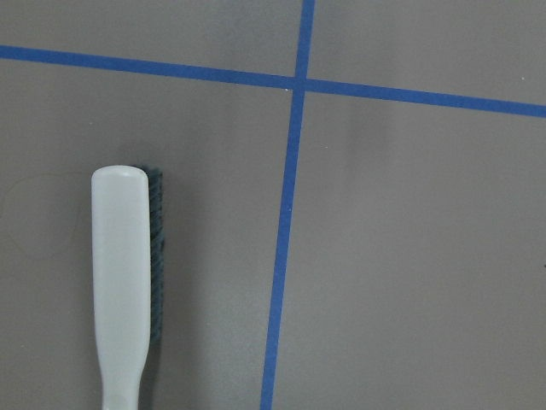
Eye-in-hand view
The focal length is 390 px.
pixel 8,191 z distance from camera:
31.6 cm
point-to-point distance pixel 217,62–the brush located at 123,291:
18.8 cm
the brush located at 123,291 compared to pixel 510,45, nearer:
The brush located at 123,291
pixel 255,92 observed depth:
32.0 cm
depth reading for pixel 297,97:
32.2 cm
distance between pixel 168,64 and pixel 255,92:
7.3 cm
